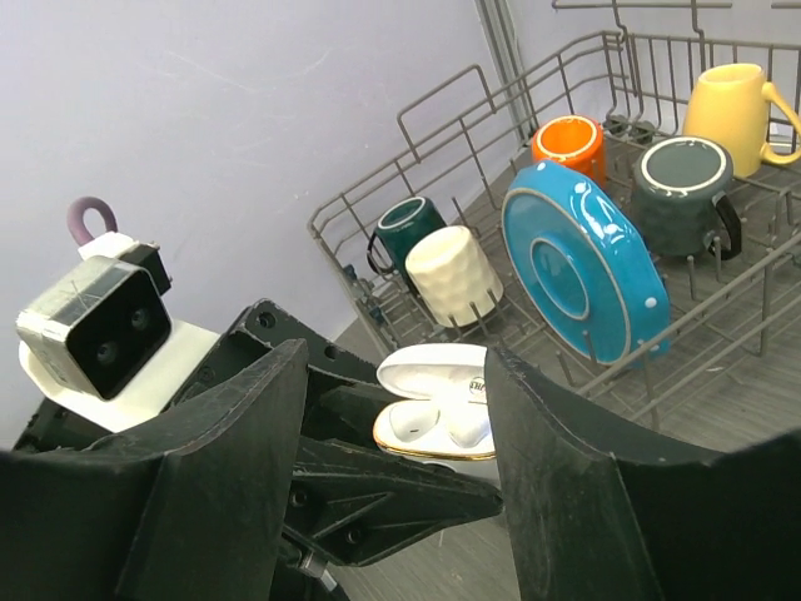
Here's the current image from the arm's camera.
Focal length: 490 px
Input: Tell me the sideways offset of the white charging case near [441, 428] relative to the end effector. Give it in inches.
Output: 0.6 in right
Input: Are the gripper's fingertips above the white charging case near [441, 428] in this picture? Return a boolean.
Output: true
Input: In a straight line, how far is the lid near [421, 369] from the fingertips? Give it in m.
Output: 0.033 m
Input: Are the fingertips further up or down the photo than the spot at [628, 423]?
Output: up
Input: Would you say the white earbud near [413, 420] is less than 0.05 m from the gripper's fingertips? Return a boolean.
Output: true
